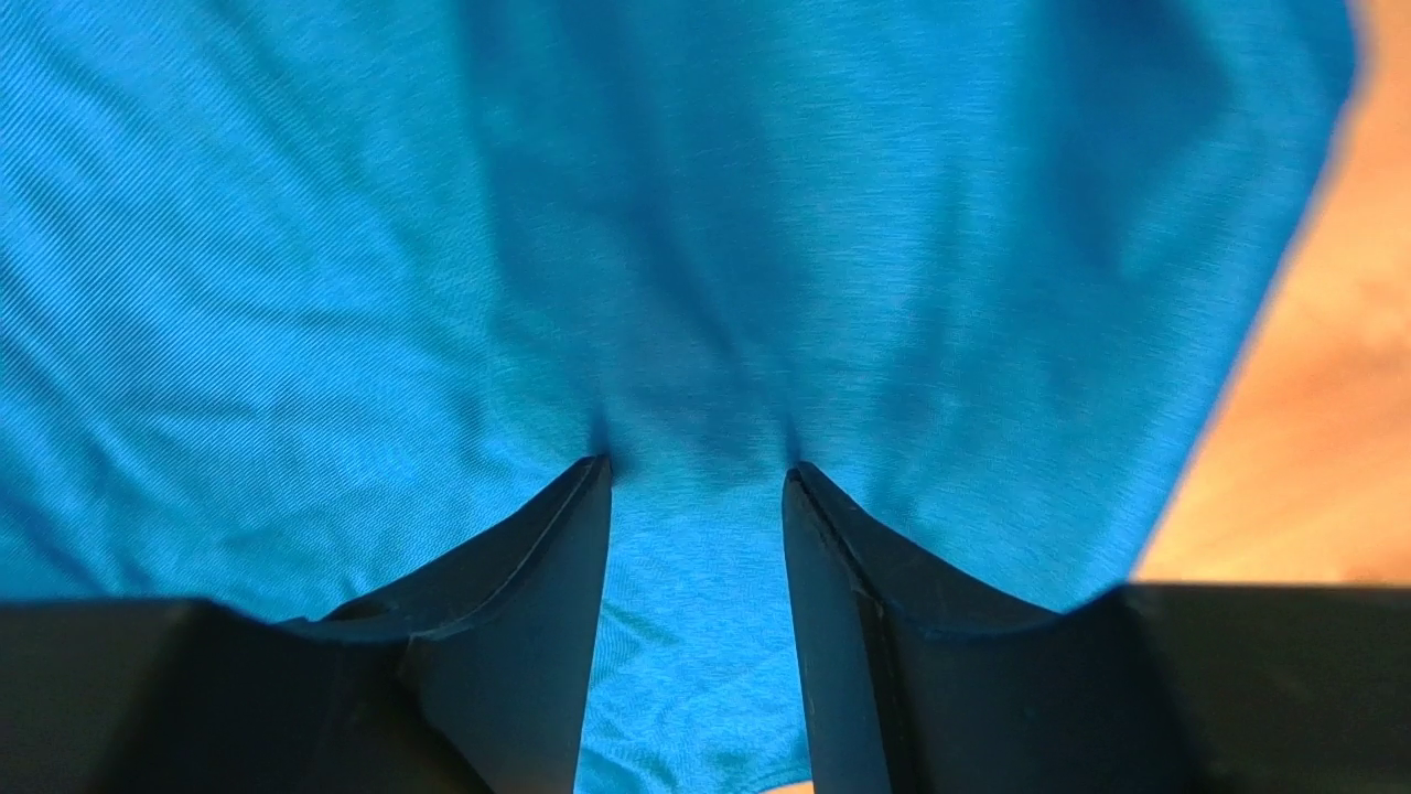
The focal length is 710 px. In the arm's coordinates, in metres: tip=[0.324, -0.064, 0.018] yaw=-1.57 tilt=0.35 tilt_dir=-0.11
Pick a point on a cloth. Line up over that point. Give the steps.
Cloth: at (433, 244)
Spot straight below the gripper: (693, 462)
Error right in the image ≈ -0.044 m
Error up in the image ≈ 0.051 m
Image right, in the arm's axes = (cos(yaw), sin(yaw)) = (cos(-1.57), sin(-1.57)) = (0.001, -1.000)
Image up, in the arm's axes = (-sin(yaw), cos(yaw)) = (1.000, 0.001)
Move = error right × image right + error up × image up = -0.044 × (0.001, -1.000) + 0.051 × (1.000, 0.001) = (0.051, 0.044) m
New position = tip + move = (0.324, -0.064) + (0.051, 0.044) = (0.375, -0.020) m
Distance to move = √(0.051² + 0.044²) = 0.067 m
Lined up already (within 0.02 m)? 0.067 ≥ 0.02, so no
